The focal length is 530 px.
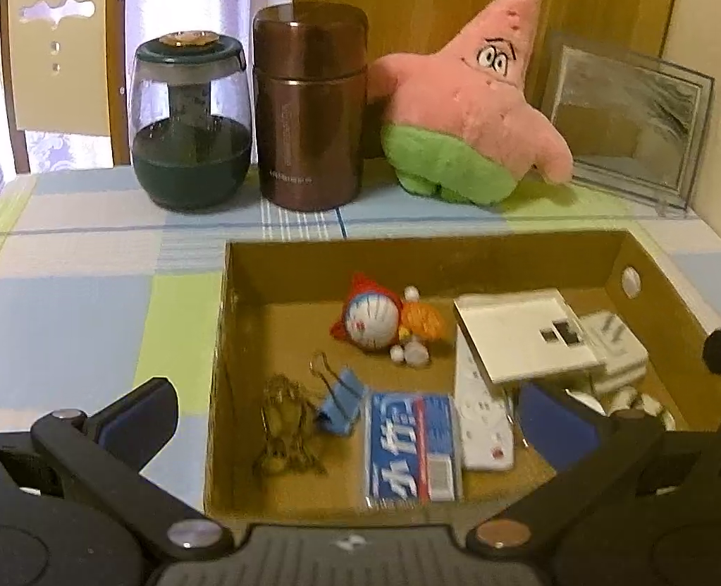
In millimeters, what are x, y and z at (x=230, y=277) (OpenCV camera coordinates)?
(-91, -10, 359)

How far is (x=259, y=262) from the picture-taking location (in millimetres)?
383

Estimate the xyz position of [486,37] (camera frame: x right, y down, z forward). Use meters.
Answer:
(0.132, -0.262, 0.489)

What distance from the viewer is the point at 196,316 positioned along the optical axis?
0.396 m

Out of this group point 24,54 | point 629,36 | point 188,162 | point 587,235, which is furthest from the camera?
point 24,54

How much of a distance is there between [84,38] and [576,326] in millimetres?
1084

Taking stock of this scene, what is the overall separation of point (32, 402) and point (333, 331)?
22.6cm

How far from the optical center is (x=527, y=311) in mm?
380

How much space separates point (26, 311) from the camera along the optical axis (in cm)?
37.3

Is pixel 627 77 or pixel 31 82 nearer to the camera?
pixel 627 77

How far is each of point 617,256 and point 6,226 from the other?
1.961ft

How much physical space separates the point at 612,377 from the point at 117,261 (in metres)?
0.415

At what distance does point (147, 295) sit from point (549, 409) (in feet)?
1.185

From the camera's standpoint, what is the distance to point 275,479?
29.8 centimetres

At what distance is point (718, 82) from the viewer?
19.75 inches

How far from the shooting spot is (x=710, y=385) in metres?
0.312

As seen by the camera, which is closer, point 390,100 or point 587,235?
point 587,235

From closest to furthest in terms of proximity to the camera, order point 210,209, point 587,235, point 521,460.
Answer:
1. point 521,460
2. point 587,235
3. point 210,209

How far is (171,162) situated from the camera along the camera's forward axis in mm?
461

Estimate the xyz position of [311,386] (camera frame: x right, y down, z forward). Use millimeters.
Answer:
(-33, 63, 355)

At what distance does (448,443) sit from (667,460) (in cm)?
21.6

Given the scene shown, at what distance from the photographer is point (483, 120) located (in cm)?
46.7

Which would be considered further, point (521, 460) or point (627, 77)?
point (627, 77)
